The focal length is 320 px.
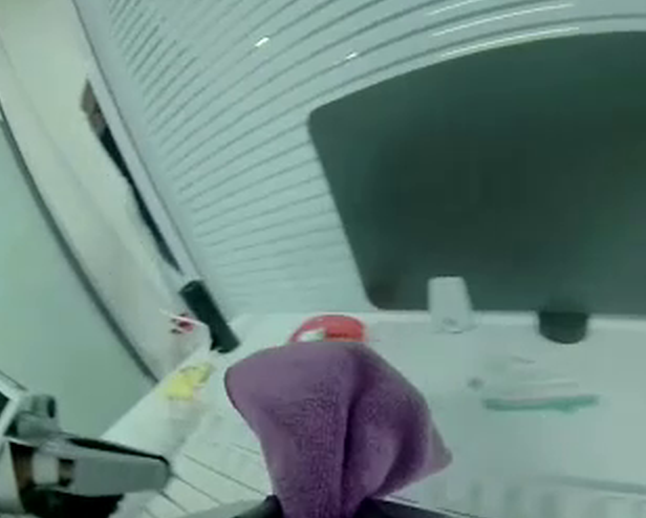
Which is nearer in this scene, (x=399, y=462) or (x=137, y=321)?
(x=399, y=462)

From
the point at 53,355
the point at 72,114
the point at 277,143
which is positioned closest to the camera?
the point at 277,143

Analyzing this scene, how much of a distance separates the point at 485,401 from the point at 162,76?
0.622 m

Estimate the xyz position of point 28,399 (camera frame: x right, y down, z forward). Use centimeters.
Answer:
(-24.5, 10.1, 18.4)

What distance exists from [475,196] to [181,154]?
0.469m

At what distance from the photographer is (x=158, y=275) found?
1.688 meters

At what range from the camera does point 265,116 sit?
1.380ft

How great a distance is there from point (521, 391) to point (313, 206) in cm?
33.2

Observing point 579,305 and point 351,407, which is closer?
point 351,407

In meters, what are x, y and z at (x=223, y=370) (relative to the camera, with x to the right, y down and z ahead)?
(-0.140, 0.151, 0.409)

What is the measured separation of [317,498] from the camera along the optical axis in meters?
0.078

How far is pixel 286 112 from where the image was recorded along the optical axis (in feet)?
1.325

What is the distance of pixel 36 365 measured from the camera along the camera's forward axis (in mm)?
1015

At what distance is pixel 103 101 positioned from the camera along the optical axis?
21.13 inches

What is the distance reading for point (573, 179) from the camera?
0.226 meters

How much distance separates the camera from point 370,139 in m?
0.304

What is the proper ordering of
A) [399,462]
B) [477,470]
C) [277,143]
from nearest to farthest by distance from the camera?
[399,462] → [477,470] → [277,143]

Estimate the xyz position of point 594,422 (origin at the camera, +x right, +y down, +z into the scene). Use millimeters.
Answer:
(198, 104, 166)

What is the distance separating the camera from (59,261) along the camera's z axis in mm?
1188

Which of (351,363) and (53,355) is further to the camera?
(53,355)

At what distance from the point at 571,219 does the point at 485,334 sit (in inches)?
5.49

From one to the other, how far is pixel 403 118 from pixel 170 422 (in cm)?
42.2

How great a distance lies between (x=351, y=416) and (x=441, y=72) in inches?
10.62
